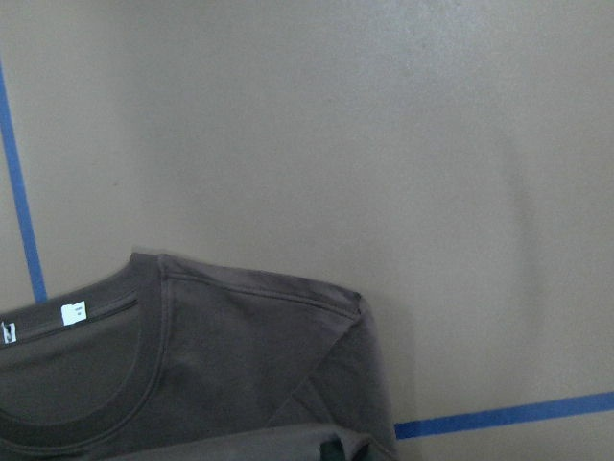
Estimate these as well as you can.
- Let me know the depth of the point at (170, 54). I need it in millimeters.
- 288 mm
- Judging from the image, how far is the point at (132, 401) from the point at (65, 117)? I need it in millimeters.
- 197 mm
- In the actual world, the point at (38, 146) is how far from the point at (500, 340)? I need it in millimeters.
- 325 mm
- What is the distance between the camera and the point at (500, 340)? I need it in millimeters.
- 254 mm
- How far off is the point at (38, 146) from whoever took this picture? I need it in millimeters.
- 307 mm
